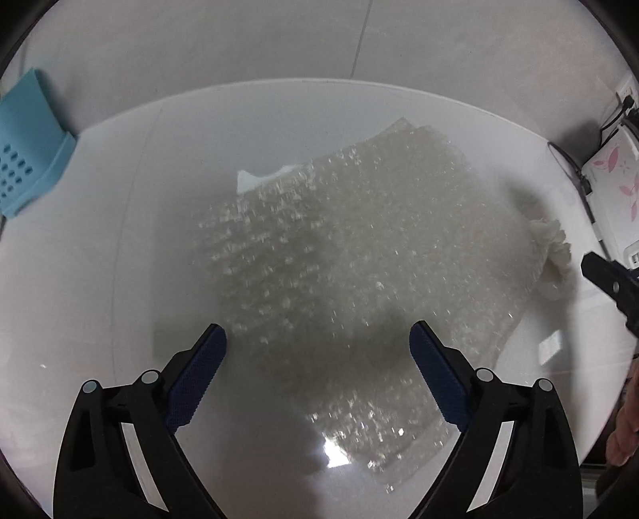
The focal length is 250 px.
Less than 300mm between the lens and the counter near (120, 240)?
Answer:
yes
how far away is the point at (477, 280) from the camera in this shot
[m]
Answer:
0.139m
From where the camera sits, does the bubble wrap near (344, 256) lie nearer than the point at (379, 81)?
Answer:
yes
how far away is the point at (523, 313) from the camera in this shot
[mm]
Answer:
138mm
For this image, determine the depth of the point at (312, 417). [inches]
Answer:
4.2in
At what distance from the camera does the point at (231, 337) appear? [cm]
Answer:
11.5cm
